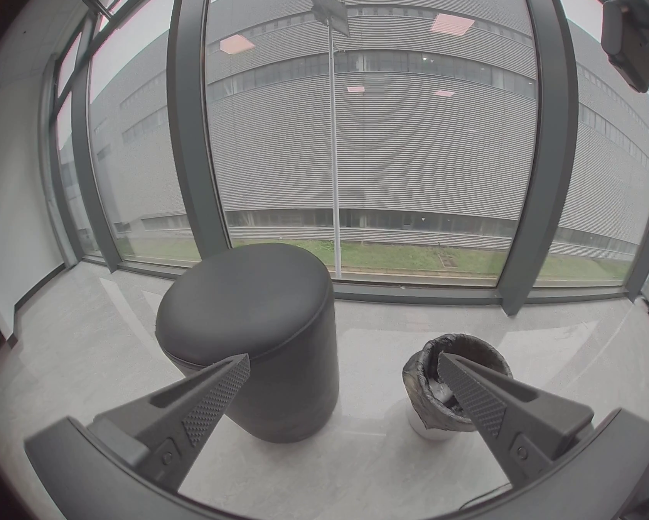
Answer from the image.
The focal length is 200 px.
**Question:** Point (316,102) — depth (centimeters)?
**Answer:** 61.0cm.

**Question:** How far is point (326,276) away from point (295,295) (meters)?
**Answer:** 0.071m.

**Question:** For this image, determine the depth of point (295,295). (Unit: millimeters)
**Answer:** 290mm.

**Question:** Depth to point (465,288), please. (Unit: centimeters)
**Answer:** 82.0cm.

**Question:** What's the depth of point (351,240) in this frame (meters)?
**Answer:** 0.853m.

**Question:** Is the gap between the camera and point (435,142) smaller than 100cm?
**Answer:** Yes.

